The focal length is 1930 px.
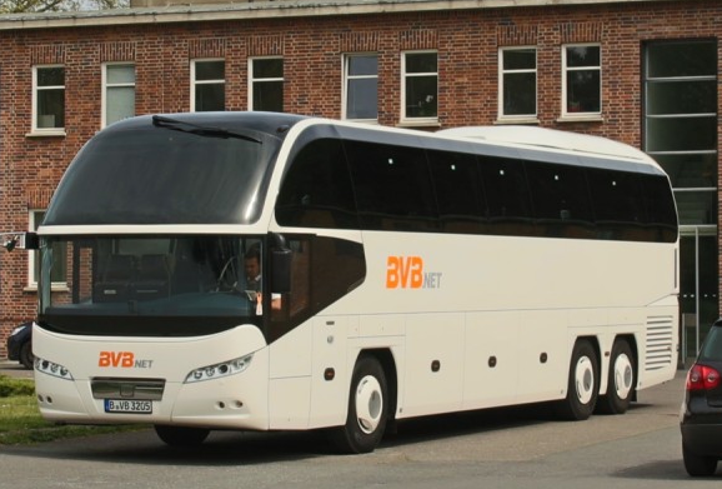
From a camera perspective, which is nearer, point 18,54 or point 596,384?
point 596,384

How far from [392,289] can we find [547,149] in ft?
16.5

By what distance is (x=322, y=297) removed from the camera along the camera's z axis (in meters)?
20.3

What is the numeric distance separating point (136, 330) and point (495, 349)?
6007mm

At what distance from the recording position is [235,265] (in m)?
19.4

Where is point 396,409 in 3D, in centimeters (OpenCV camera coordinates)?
(40, 187, 2197)

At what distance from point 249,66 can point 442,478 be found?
89.5 feet

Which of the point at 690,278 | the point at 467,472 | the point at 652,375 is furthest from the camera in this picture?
the point at 690,278

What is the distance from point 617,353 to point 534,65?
1559 centimetres

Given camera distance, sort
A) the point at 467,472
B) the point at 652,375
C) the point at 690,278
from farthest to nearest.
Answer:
the point at 690,278 → the point at 652,375 → the point at 467,472

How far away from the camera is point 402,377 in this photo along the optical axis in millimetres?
22021

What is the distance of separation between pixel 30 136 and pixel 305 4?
7.63 m

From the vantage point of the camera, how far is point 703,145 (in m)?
41.1

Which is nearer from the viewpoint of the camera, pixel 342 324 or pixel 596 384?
pixel 342 324

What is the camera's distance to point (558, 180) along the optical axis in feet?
85.9

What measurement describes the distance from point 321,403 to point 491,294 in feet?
14.1

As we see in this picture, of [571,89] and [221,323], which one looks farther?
[571,89]

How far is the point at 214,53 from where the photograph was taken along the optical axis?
45.1 m

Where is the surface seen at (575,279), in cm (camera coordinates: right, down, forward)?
(290, 47, 2624)

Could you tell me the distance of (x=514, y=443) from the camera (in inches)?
904

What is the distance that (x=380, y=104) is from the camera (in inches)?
1718

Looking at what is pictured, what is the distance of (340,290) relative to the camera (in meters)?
20.7

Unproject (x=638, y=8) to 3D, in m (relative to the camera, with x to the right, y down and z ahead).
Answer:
(5.97, -5.07, 41.37)
